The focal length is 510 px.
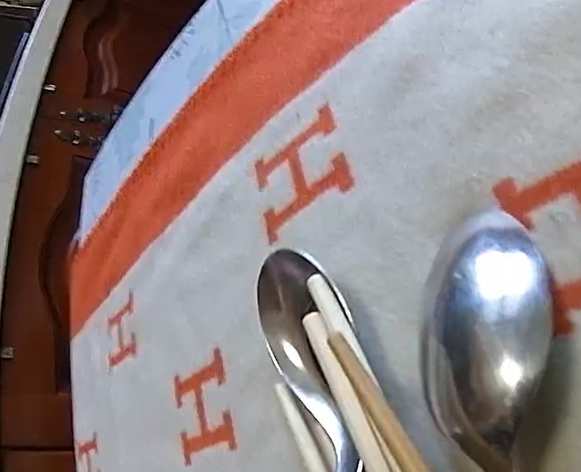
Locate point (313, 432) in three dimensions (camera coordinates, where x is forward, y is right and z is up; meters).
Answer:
(0.144, 0.007, -0.060)

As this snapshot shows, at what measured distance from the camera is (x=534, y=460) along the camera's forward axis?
9.6 cm

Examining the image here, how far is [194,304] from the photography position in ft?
0.762

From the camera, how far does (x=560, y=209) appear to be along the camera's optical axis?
110 millimetres

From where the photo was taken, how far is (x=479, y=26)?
0.472ft

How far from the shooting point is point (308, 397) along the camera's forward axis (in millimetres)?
141

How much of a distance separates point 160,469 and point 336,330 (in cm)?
15.0

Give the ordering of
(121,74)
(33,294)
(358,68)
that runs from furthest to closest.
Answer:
(121,74) > (33,294) > (358,68)

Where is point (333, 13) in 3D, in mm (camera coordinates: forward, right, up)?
(207, 16, 101)

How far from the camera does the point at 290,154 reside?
20.1 centimetres

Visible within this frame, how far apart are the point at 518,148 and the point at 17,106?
59.8 cm

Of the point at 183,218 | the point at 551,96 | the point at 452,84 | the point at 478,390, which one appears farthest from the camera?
the point at 183,218

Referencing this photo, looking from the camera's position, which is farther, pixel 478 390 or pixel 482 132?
pixel 482 132

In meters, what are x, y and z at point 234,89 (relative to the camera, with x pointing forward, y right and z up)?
(0.256, -0.030, 0.078)

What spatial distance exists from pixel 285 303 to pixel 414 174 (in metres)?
0.057

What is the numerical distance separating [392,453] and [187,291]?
15.3 cm

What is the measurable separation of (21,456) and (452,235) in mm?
435

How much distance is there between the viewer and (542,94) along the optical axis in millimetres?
122

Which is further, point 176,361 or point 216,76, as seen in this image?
point 216,76

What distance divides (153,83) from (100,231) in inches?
4.97

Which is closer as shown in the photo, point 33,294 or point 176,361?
point 176,361

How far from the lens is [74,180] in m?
0.576

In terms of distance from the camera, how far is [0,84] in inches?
32.16
